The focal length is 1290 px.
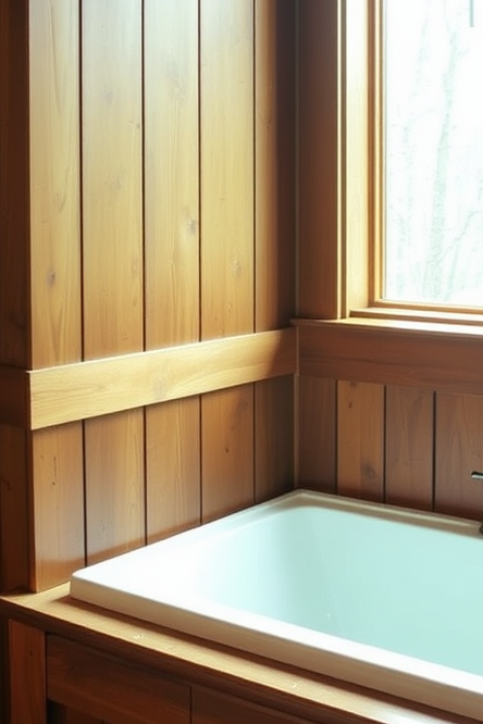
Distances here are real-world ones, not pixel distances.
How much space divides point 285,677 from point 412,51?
1.51m

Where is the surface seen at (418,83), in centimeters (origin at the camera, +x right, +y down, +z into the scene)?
(40, -62, 292)

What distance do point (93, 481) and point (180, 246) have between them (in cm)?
53

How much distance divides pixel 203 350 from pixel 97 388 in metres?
0.32

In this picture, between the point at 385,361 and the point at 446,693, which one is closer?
the point at 446,693

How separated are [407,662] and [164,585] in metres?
0.63

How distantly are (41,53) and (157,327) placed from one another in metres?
0.61

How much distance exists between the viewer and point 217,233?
2.82 metres

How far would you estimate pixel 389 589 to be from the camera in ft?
9.10

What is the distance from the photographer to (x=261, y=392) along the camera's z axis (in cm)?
298

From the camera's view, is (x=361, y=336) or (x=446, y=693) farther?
(x=361, y=336)

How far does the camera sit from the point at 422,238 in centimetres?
293

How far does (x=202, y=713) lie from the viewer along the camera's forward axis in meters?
2.13

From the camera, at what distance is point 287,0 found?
295 centimetres

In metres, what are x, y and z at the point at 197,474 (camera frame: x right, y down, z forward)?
(-0.10, 0.25, 2.81)

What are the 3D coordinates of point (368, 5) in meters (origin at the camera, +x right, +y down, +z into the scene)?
(0.29, -0.80, 2.94)

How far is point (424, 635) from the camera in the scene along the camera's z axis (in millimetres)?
2745

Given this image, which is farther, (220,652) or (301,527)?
(301,527)

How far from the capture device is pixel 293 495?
2.96m

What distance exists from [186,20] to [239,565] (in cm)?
114

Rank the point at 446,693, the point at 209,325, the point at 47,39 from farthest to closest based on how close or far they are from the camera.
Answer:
the point at 209,325, the point at 47,39, the point at 446,693

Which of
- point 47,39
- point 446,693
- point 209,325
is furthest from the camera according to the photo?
point 209,325

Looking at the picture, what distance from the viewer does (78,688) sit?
7.65 ft
